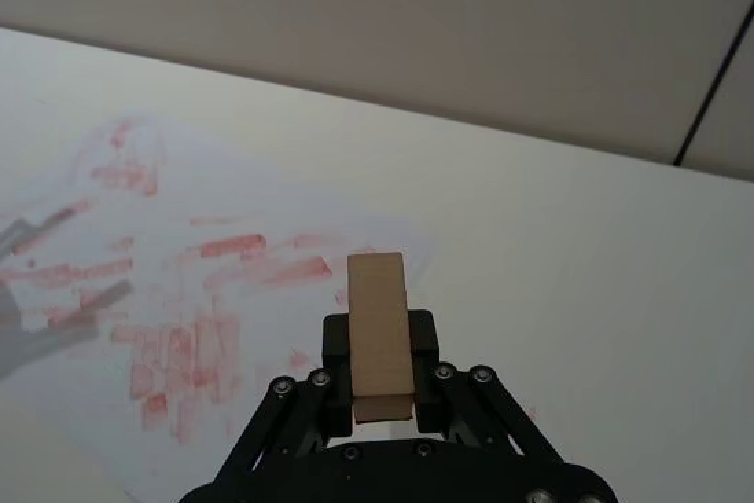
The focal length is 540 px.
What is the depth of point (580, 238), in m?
0.36
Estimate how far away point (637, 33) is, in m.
0.38
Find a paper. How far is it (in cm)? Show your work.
Pixel: (138, 293)
Opposite edges: (29, 405), (269, 169)
Apparent size = √((269 − 29)² + (405 − 169)²) = 337 px
True size ≈ 20.8 cm
Distance from the camera = focal length × true size / apparent size = 540 × 20.8 / 337 = 33.3 cm
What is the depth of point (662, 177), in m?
0.39
